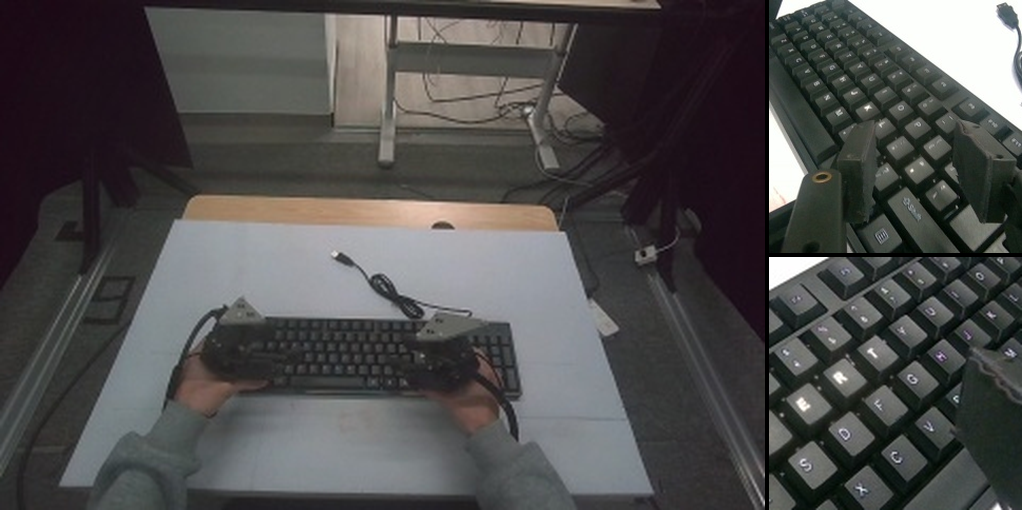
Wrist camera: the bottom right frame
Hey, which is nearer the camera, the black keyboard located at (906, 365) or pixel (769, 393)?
pixel (769, 393)

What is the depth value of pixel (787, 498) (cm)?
12.1 centimeters

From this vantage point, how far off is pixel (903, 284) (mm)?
187 millimeters

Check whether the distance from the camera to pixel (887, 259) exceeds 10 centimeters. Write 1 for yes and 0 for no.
1

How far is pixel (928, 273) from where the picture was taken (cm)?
19.0 centimeters

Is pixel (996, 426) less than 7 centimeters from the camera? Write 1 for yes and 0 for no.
0

